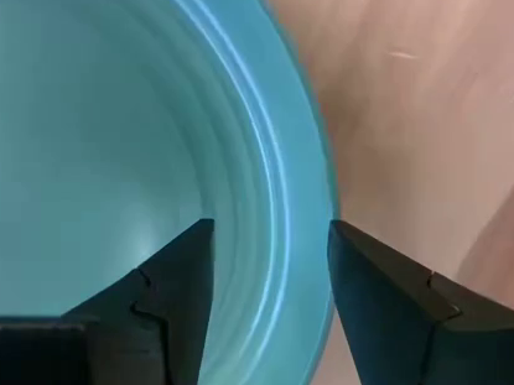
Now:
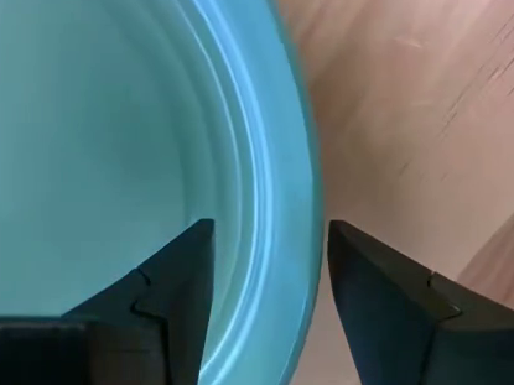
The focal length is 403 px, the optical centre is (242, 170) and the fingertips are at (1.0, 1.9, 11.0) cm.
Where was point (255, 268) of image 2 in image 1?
[277, 267]
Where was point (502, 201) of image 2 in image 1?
[492, 187]
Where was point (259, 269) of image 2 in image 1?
[281, 267]
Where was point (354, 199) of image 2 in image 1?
[362, 196]
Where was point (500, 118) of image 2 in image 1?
[484, 116]
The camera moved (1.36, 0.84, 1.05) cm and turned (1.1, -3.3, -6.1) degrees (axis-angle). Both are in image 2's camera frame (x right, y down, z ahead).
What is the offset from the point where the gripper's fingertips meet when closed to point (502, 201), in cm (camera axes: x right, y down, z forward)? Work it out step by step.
Same point in image 1: (492, 187)
Lens distortion: small
Corrected for the turn = (492, 187) rotated by (-1.1, 3.3, 6.1) degrees = (522, 224)
Parallax in y = 224 - 201 = 23 px
Pixels from centre = 224 - 170 = 54 px
Depth = (focal length * move down - pixels from centre * move ahead) / parallax = (403 * 0.84 - 54 * 1.05) / 23 = (338.52 - 56.7) / 23 = 281.82 / 23 = 12.3 cm
Right of the camera = (x - centre x) * depth / focal length = (502 - 242) * 12.3 / 403 = 7.9 cm
Down from the camera = (y - centre y) * depth / focal length = (201 - 170) * 12.3 / 403 = 0.9 cm
From the fingertips = (right, down, depth) - fingertips = (7.9, 0.9, 12.3) - (1.0, 1.9, 11.0) = (6.9, -1.0, 1.3) cm
Between the fingers? no
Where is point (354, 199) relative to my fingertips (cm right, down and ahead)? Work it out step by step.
Same point in image 1: (362, 196)
Lens distortion: small
Corrected for the turn = (362, 196) rotated by (-1.1, 3.3, 6.1) degrees = (384, 218)
Parallax in x = 384 - 354 = 30 px
Pixels from centre = 384 - 242 = 142 px
Depth = (focal length * move right - pixels from centre * move ahead) / parallax = (403 * 1.36 - 142 * 1.05) / 30 = (548.08 - 149.1) / 30 = 398.98 / 30 = 13.3 cm
Right of the camera = (x - centre x) * depth / focal length = (354 - 242) * 13.3 / 403 = 3.7 cm
Down from the camera = (y - centre y) * depth / focal length = (199 - 170) * 13.3 / 403 = 1.0 cm
From the fingertips = (right, down, depth) - fingertips = (3.7, 1.0, 13.3) - (1.0, 1.9, 11.0) = (2.7, -0.9, 2.3) cm
Between the fingers? no
